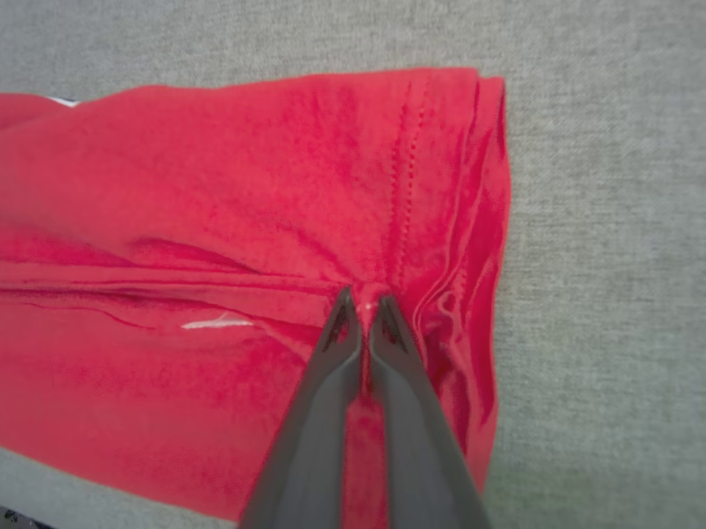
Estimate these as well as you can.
the depth at the surface at 526,198? A rough figure will do. Reply in plain English.
Answer: It's roughly 96 millimetres from the lens.
what is distance of the surface at 561,424 to the camera
A rough figure will do. Reply in plain English.
Answer: Looks like 93 millimetres.
Do you think the surface at 221,120 or the surface at 40,40 is closer to the camera? Reply in plain English.
Answer: It looks like the surface at 221,120 is nearer.
Please report the distance between the lens and the surface at 387,41. A rough figure will do. Reply in plain English.
Answer: 109 millimetres, roughly.
Estimate how far from the lens the surface at 182,457 is. A rough figure will do. Reply in plain English.
Answer: Its depth is about 118 millimetres.
